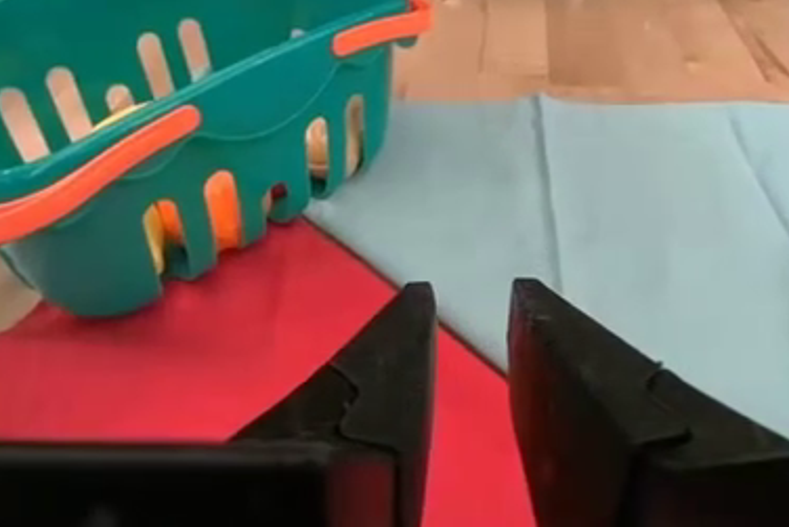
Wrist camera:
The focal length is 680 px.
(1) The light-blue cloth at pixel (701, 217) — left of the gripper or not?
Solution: no
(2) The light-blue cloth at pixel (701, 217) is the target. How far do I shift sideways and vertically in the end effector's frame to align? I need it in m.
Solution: right by 0.129 m, down by 0.066 m
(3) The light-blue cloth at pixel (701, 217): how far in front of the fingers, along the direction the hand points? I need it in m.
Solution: 0.207 m
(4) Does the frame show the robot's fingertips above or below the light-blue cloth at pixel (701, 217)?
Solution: below
